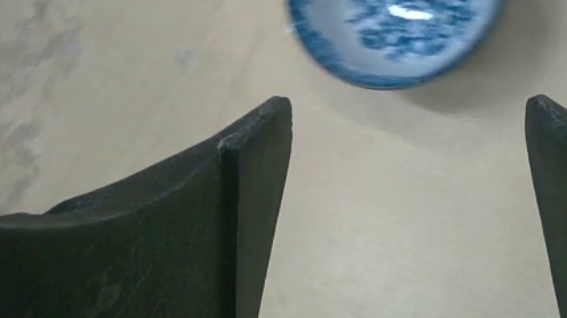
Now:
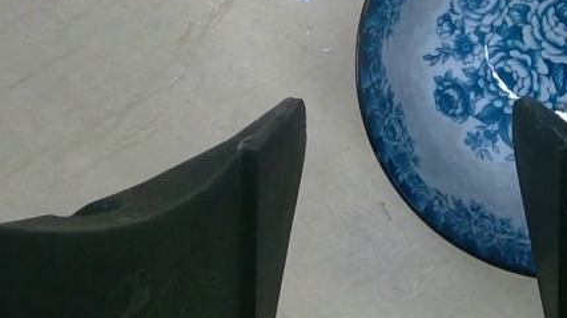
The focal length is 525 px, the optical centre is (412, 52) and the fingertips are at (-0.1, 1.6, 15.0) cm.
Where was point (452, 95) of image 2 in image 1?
[372, 37]
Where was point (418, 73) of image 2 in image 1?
[344, 29]
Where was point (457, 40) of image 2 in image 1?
[365, 8]
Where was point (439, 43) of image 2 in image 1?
[354, 12]
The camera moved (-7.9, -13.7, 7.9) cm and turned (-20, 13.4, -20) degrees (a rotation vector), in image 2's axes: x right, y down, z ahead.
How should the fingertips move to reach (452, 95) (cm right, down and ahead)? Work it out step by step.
Match in image 1: (372, 37)
Lens distortion: small
Without the rotation = (372, 37) rotated by (20, -13.4, 20) degrees = (280, -197)
Disparity in y = -197 - 95 = -292 px
Pixels from centre = -197 - 52 = -249 px
Depth = (focal length * move down - pixels from centre * move ahead) / disparity = (525 * (-13.7) - (-249) * 7.9) / (-292) = (-7192.5 - (-1967.1)) / (-292) = -5225.4 / (-292) = 17.9 cm
Right of the camera = (x - centre x) * depth / focal length = (452 - 412) * 17.9 / 525 = 1.4 cm
Down from the camera = (y - centre y) * depth / focal length = (95 - 52) * 17.9 / 525 = 1.5 cm
From the fingertips = (right, down, depth) - fingertips = (1.4, 1.5, 17.9) - (-0.1, 1.6, 15.0) = (1.5, -0.1, 2.9) cm
Would the fingertips close on that exact spot? no
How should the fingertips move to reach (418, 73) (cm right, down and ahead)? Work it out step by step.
Match in image 1: (344, 29)
Lens distortion: small
Without the rotation = (344, 29) rotated by (20, -13.4, 20) degrees = (251, -220)
Disparity in y = -220 - 73 = -293 px
Pixels from centre = -220 - 52 = -272 px
Depth = (focal length * move down - pixels from centre * move ahead) / disparity = (525 * (-13.7) - (-272) * 7.9) / (-293) = (-7192.5 - (-2148.8)) / (-293) = -5043.7 / (-293) = 17.2 cm
Right of the camera = (x - centre x) * depth / focal length = (418 - 412) * 17.2 / 525 = 0.2 cm
Down from the camera = (y - centre y) * depth / focal length = (73 - 52) * 17.2 / 525 = 0.7 cm
From the fingertips = (right, down, depth) - fingertips = (0.2, 0.7, 17.2) - (-0.1, 1.6, 15.0) = (0.3, -0.9, 2.2) cm
Would the fingertips close on that exact spot? no
